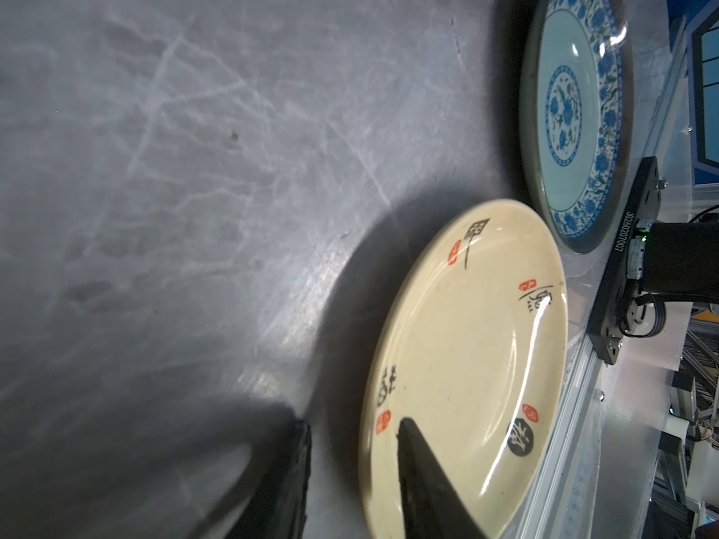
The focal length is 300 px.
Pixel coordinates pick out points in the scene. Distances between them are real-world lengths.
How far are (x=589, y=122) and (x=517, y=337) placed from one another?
156 mm

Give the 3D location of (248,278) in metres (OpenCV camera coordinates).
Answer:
(-0.031, 0.002, 0.083)

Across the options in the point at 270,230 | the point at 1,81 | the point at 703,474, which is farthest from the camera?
the point at 703,474

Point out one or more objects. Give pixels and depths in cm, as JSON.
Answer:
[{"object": "teal plate", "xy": [578, 116], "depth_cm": 20.2}, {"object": "cream plate", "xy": [470, 349], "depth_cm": 14.4}]

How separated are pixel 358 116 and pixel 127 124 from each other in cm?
6.4

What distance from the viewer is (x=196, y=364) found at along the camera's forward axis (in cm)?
7.7

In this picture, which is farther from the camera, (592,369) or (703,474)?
(703,474)

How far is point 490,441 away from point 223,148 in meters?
0.18

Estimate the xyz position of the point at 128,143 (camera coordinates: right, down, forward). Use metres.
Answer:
(-0.050, -0.026, 0.064)

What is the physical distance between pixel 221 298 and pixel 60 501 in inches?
1.97

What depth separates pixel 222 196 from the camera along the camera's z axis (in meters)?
0.08

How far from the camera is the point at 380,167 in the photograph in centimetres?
10.7

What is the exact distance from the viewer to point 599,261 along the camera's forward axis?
0.27 metres

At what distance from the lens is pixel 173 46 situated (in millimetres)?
67

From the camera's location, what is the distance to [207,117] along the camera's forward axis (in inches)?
2.87

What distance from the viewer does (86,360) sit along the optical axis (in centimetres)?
6.4

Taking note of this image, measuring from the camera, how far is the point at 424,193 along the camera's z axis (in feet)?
0.40

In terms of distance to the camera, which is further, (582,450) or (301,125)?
(582,450)
